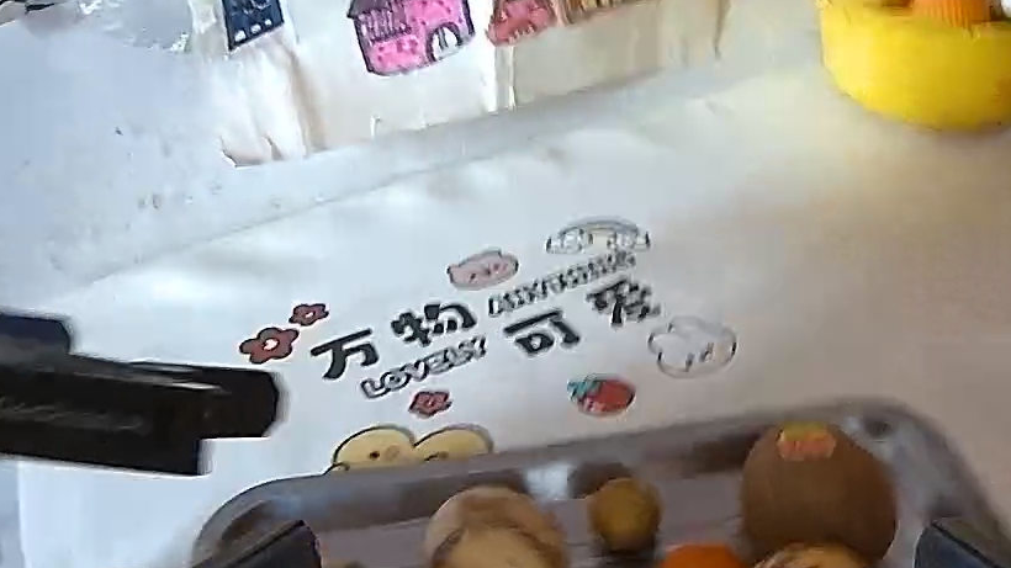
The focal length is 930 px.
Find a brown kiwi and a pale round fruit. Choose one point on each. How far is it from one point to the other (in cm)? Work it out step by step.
Brown kiwi: at (818, 492), depth ≈ 30.8 cm
Pale round fruit: at (497, 553), depth ≈ 30.7 cm
Difference across the image ≈ 11.2 cm
Depth difference = 30.8 - 30.7 = 0.1 cm
Distance = √(difference across the image² + depth difference²) = √(11.2² + 0.1²) = 11.2 cm
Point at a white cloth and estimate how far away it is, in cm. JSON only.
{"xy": [978, 295], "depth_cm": 47.2}
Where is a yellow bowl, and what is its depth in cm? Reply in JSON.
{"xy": [941, 60], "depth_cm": 57.5}
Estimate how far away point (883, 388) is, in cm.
41.9
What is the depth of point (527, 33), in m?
0.595
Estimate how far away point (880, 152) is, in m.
0.612
